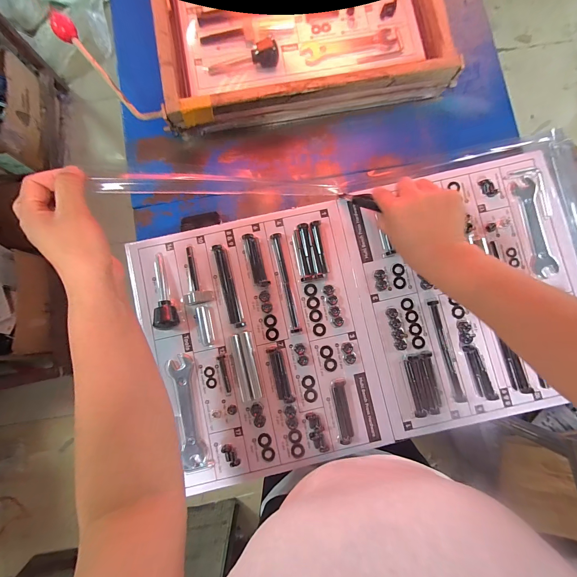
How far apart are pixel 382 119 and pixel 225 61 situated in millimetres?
289

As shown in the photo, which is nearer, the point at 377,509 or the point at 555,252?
the point at 377,509

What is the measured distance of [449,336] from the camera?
1.359 ft

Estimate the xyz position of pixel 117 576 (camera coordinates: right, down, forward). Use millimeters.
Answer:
(-129, 218, 201)

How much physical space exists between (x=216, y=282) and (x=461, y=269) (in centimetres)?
33.1

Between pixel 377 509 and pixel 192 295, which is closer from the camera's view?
pixel 377 509

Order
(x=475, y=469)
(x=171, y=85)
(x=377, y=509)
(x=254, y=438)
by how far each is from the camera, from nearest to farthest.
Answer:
(x=377, y=509) < (x=254, y=438) < (x=171, y=85) < (x=475, y=469)

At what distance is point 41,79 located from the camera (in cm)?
164.7

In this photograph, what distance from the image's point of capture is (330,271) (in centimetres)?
43.2

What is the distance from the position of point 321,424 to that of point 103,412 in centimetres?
28.2

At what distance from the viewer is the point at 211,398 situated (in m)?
0.411

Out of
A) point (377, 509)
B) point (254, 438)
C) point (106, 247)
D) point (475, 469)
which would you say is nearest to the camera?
point (377, 509)

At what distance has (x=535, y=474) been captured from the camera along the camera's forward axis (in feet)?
3.034

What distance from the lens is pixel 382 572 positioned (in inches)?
6.89

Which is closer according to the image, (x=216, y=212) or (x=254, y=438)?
(x=254, y=438)

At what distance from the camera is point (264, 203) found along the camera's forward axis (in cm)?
47.3

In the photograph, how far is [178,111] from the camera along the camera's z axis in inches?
17.47

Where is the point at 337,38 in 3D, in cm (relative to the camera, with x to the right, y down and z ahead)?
(8.5, -43.0, 48.6)

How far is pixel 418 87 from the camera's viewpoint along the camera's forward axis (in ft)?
1.552

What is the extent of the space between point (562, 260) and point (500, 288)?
0.858 ft

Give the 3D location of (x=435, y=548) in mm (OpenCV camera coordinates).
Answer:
(99, 175, 177)

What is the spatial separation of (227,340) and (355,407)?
219 mm

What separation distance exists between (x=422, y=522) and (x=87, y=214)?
39.6 cm
